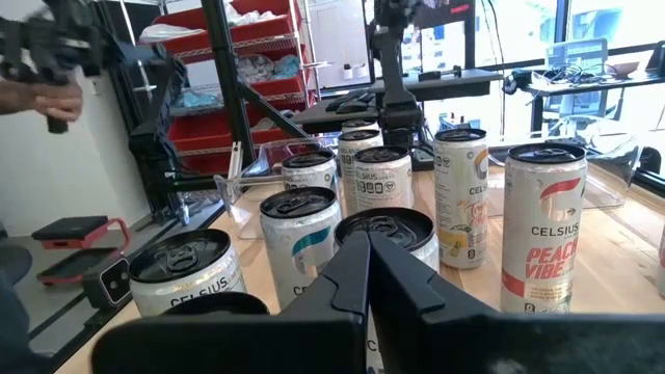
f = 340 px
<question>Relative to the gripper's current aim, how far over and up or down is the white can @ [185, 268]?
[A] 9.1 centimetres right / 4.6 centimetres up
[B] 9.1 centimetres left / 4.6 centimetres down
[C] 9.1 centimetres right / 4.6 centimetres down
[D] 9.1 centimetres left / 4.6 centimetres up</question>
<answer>[B] 9.1 centimetres left / 4.6 centimetres down</answer>
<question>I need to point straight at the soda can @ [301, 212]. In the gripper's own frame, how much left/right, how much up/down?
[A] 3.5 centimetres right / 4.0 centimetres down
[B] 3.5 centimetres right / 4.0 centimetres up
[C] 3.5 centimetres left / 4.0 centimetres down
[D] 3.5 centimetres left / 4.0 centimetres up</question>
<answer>[C] 3.5 centimetres left / 4.0 centimetres down</answer>
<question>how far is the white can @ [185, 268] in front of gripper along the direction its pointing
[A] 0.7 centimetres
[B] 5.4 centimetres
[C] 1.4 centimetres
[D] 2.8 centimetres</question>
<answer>[B] 5.4 centimetres</answer>
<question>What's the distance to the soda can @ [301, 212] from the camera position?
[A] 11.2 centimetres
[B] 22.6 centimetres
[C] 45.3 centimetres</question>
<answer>[B] 22.6 centimetres</answer>
